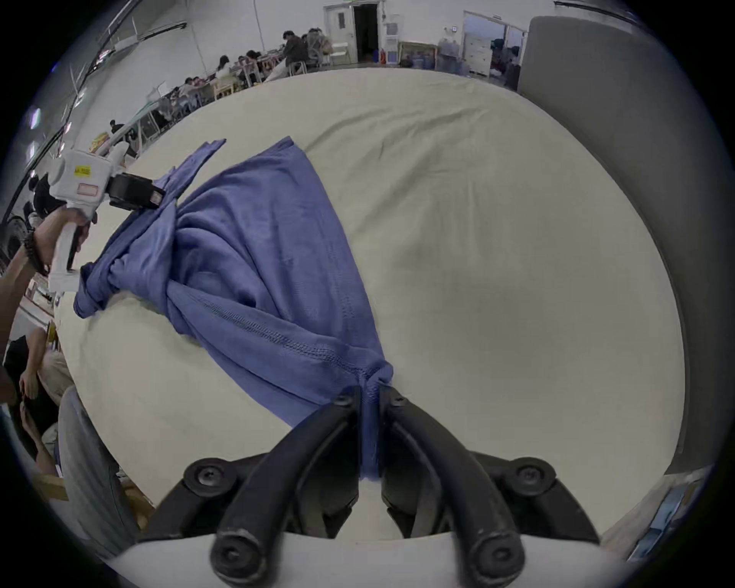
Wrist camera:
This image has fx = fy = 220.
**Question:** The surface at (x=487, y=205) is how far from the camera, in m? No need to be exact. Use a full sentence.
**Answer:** The camera is separated from the surface at (x=487, y=205) by 0.18 m.

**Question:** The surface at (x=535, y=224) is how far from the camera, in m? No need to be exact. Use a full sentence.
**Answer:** The camera is separated from the surface at (x=535, y=224) by 0.17 m.

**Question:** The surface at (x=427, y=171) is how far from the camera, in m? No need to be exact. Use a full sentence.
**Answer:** The camera is separated from the surface at (x=427, y=171) by 0.20 m.

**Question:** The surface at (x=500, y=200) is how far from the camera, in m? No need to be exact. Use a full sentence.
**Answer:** The camera is separated from the surface at (x=500, y=200) by 0.18 m.

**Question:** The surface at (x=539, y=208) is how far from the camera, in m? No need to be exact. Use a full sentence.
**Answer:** The camera is separated from the surface at (x=539, y=208) by 0.18 m.

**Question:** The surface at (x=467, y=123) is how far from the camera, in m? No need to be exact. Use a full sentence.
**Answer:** The camera is separated from the surface at (x=467, y=123) by 0.27 m.

